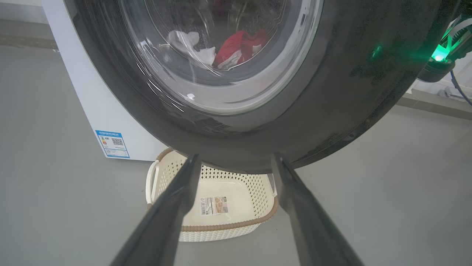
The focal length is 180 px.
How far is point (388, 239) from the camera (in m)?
0.549
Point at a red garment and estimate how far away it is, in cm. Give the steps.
Pixel: (243, 45)
Edge pixels: (213, 66), (264, 30)
Apparent span = sqrt((264 - 213)^2 + (66 - 30)^2) = 62 px
Real span ≈ 14.3 cm
Depth = focal length * real span / apparent span = 180 * 14.3 / 62 = 41.5 cm
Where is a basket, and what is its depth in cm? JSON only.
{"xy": [236, 191], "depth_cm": 57.3}
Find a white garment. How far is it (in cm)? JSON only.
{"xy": [202, 57], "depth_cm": 42.6}
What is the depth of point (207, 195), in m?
0.547
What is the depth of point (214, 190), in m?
0.562
